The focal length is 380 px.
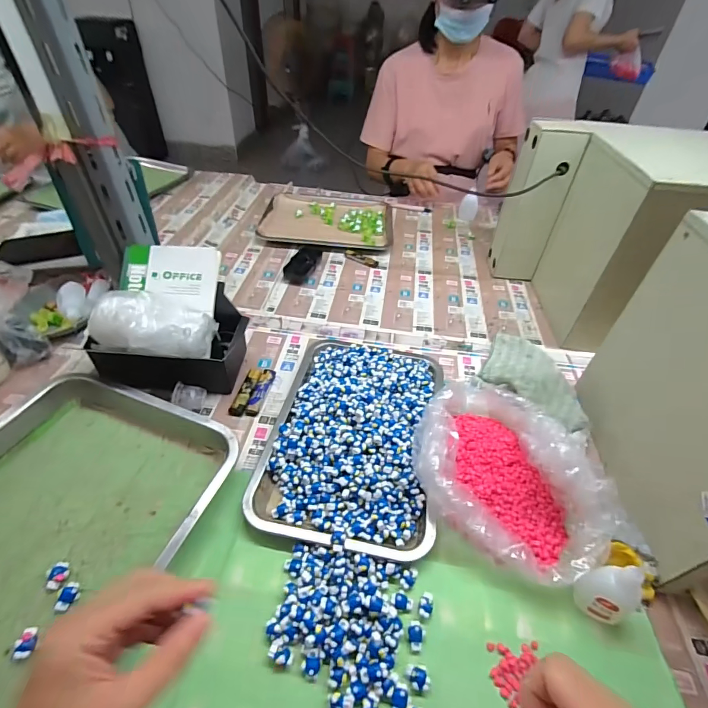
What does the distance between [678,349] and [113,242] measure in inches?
30.25

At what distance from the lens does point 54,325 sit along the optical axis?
25.25 inches

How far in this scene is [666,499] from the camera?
41.8 centimetres

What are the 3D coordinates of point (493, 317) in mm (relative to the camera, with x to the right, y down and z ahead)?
(266, -69, 727)

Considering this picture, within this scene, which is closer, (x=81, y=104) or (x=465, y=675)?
(x=465, y=675)

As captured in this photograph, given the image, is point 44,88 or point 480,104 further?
point 480,104

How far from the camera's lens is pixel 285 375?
598mm

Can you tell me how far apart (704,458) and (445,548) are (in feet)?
0.901

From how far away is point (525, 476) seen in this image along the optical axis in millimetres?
455

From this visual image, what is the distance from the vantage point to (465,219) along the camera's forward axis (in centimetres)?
102.2

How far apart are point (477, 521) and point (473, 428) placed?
0.436 feet

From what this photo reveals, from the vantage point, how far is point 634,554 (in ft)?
1.258

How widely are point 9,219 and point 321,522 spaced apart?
3.661 feet

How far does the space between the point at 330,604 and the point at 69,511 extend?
12.28 inches

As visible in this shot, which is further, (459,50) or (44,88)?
(459,50)

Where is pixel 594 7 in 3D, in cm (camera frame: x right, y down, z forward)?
(96.7, -139.3, 154.6)

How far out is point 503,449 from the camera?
1.567ft

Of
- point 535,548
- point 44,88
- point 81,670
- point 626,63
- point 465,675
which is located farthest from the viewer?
point 626,63

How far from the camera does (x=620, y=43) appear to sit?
158.2cm

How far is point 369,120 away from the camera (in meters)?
1.205

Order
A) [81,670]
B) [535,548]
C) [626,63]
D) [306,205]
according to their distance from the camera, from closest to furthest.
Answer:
[81,670] < [535,548] < [306,205] < [626,63]

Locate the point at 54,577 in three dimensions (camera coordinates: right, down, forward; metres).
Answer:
(-0.292, 0.217, 0.377)

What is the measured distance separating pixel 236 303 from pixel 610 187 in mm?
698
